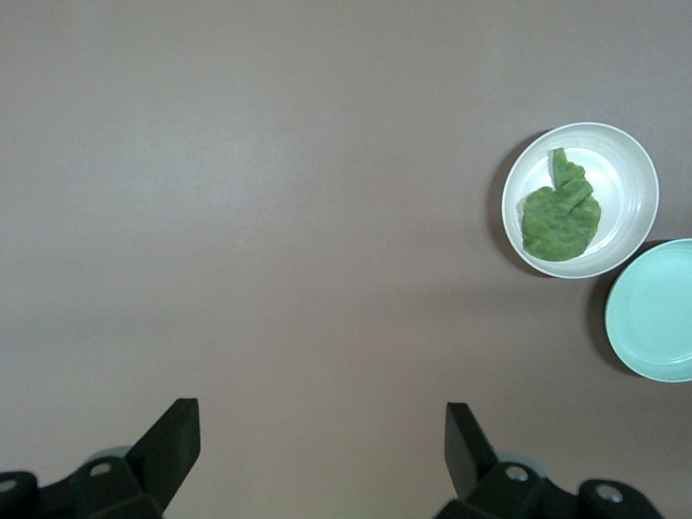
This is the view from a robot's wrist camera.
Q1. Would the wrinkled green lettuce at pixel (560,218) make it through a 20 centimeters-wide passage? Answer yes or no.
A1. yes

Q2. What depth would a depth sensor at the camera report for the wrinkled green lettuce at pixel (560,218), in centimetres?
A2. approx. 54.1 centimeters

